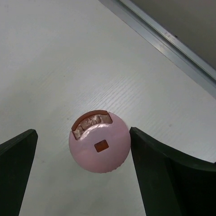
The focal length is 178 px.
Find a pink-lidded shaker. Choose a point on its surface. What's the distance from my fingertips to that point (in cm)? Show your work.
Where the fingertips would meet: at (82, 132), depth ≈ 14.9 cm
Pink-lidded shaker: at (100, 142), depth ≈ 13.0 cm
Forward = object depth − fingertip depth = 13.0 − 14.9 = -1.9 cm
Right of the fingertips ≈ 1.3 cm
Down from the fingertips ≈ 0.5 cm
Straight-line distance = √(forward² + right² + down²) = √((-1.9)² + 1.3² + 0.5²) = 2.4 cm
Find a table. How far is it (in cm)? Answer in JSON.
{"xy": [11, 54], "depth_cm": 27.9}
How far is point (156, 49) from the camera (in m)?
0.25
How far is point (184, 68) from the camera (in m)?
0.24
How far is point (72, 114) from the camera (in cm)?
25.0
